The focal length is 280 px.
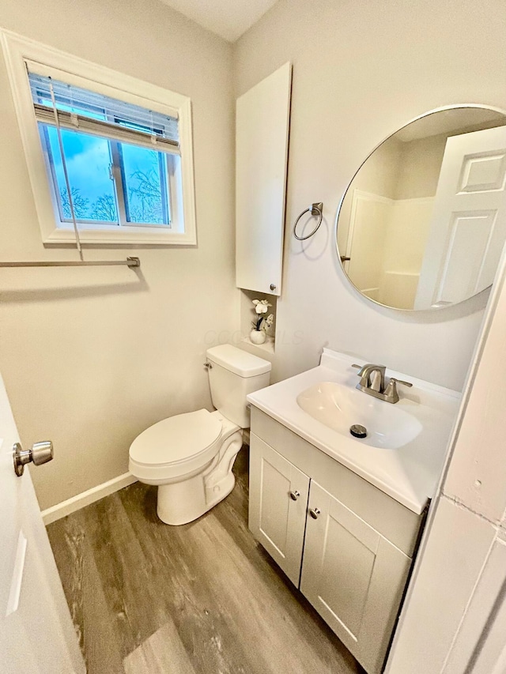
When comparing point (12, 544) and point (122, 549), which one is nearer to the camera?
point (12, 544)

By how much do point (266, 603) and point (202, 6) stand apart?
2.60 meters

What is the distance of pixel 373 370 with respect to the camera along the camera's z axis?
1.08m

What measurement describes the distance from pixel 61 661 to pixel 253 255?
166cm

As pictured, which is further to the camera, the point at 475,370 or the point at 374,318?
the point at 374,318

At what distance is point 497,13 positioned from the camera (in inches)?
29.1

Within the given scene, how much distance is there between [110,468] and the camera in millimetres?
1620

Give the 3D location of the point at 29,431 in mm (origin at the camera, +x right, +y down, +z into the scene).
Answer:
(-1053, 447, 1311)

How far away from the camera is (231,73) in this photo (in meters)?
1.53

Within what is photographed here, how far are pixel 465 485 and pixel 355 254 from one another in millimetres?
910

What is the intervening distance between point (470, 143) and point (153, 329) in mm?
1535

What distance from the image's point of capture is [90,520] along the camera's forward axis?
1492 mm

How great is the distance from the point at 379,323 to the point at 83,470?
1.69 meters

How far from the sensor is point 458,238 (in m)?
0.91

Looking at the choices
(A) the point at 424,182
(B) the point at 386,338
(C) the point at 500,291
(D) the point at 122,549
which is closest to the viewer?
(C) the point at 500,291

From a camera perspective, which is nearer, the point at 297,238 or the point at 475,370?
the point at 475,370

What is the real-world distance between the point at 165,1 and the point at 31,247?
1235mm

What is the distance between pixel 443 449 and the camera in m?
0.84

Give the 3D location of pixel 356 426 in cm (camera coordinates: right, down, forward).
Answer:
(40, 35, 108)

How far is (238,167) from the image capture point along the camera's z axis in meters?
1.60

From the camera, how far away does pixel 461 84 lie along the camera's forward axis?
0.83 metres

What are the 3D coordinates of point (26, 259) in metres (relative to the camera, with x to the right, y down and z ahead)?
(-0.95, -0.32, 1.16)

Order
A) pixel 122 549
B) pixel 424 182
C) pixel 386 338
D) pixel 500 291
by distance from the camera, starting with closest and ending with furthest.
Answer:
pixel 500 291, pixel 424 182, pixel 386 338, pixel 122 549
